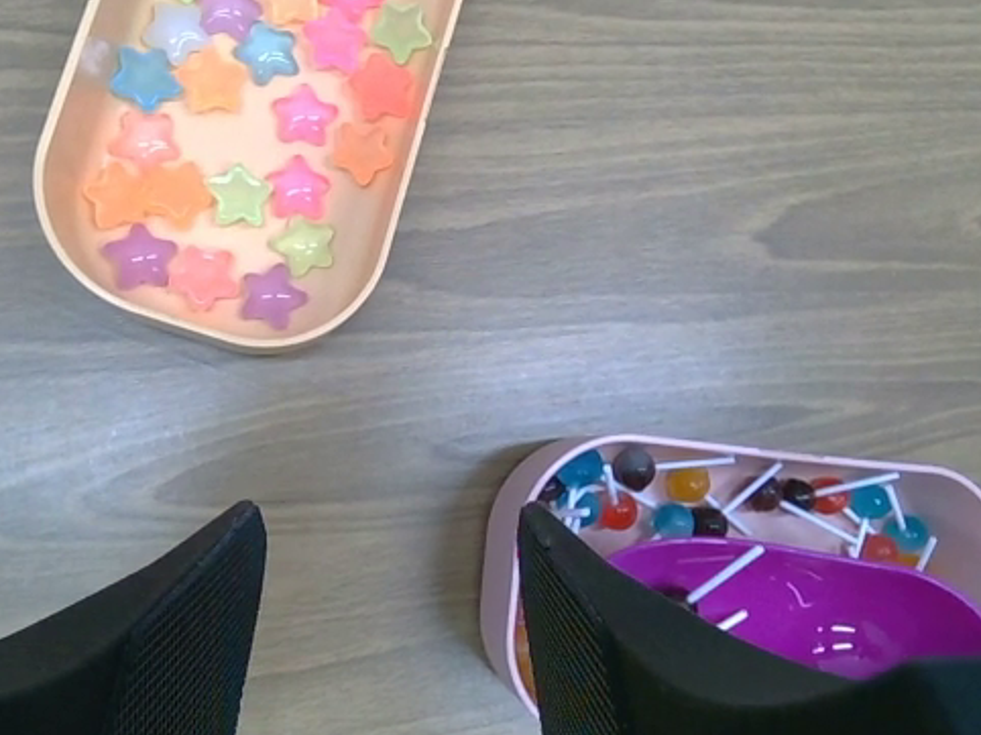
Measure how far the peach oblong tray at (226,151) is from the gripper's fingertips. Roughly is fine. Don't use digits.
=> Seventeen centimetres.
If we only count the gripper's forward direction, how far is the pink oblong tray at (973,552) from the fingertips? Roughly is fine. Don't use digits.
=> Seven centimetres.
The distance from the gripper fingertips to the magenta scoop is what? Roughly is fine. Don't use digits.
=> Eighteen centimetres.
teleop check: sideways distance from claw to the pink oblong tray at (973,552)? Roughly is fine. Don't use digits.
=> Twenty-one centimetres right.
